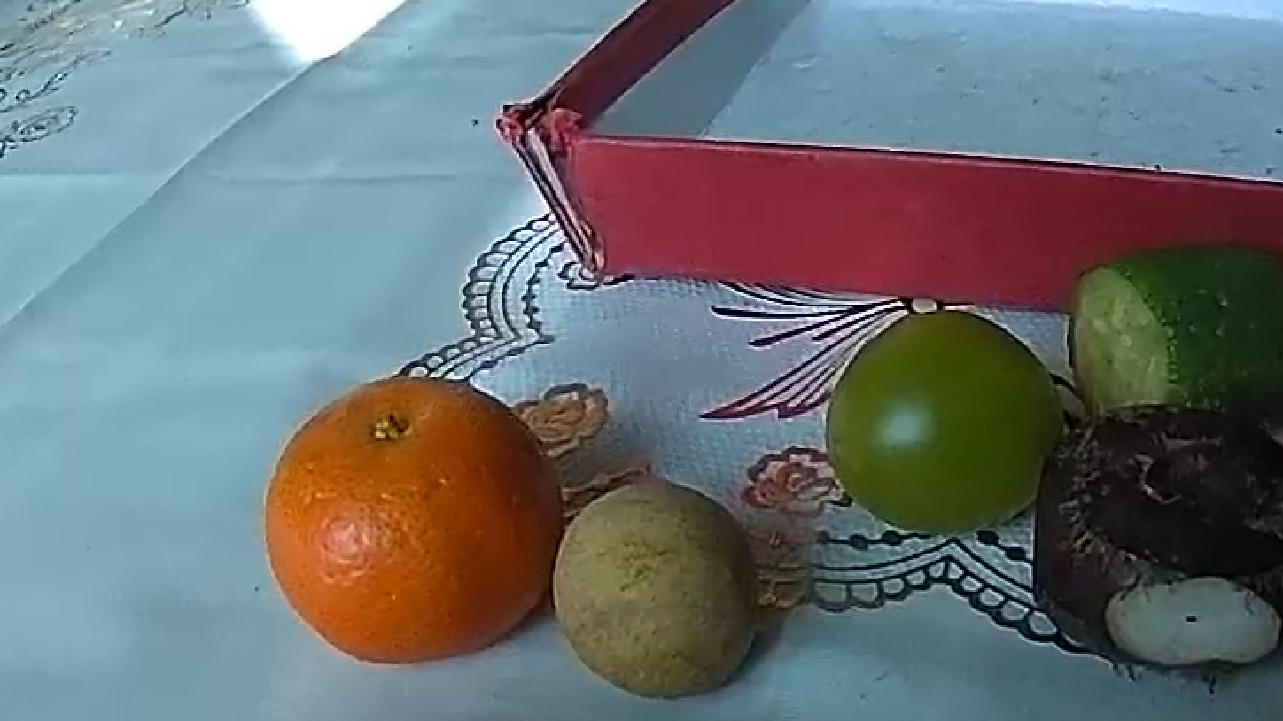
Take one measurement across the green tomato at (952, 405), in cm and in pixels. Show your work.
Actual span ≈ 3.3 cm
Edges: (893, 524), (994, 323)
Span in the image = √((994 - 893)² + (524 - 323)²) = 225 px
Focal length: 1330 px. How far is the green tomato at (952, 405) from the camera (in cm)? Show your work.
Distance from the camera = focal length · actual span / span in the image = 1330 · 3.3 / 225 = 19.5 cm
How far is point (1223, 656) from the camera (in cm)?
16.5
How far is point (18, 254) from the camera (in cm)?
29.8
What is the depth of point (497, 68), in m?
0.369
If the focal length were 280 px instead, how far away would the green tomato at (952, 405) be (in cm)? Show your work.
Distance from the camera = focal length · actual span / span in the image = 280 · 3.3 / 225 = 4.1 cm
